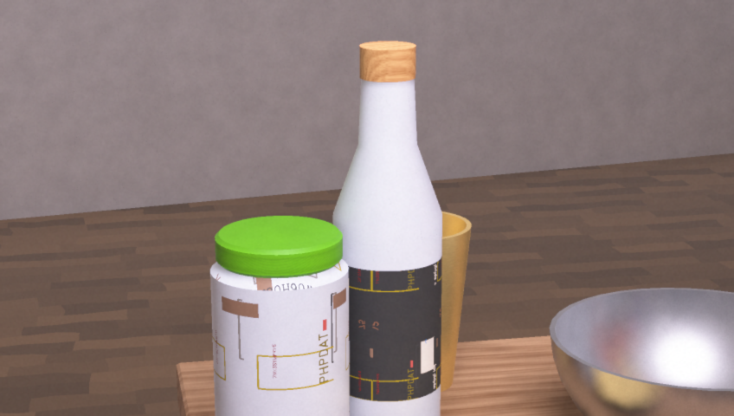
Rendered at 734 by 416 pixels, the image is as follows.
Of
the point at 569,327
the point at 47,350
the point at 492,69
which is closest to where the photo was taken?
the point at 569,327

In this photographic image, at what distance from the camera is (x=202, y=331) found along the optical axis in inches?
116.78

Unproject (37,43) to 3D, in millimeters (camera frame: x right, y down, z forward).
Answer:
(-807, -402, 3661)

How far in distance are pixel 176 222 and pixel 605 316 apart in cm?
287.4

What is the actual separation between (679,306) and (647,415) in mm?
152

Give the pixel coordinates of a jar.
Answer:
(280,318)

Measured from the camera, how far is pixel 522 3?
13.313ft

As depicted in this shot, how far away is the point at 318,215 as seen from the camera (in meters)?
3.77

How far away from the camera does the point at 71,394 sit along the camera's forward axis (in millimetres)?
2658

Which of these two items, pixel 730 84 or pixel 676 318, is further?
pixel 730 84

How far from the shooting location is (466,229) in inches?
35.94

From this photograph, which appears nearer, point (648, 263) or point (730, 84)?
point (648, 263)

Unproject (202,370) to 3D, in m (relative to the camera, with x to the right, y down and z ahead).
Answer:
(-0.106, 0.105, 0.969)

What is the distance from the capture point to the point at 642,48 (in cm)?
421.4

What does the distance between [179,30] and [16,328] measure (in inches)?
42.00

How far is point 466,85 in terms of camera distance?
406.6 centimetres

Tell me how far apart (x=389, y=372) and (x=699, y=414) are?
0.543ft

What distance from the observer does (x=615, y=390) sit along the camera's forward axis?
0.79m
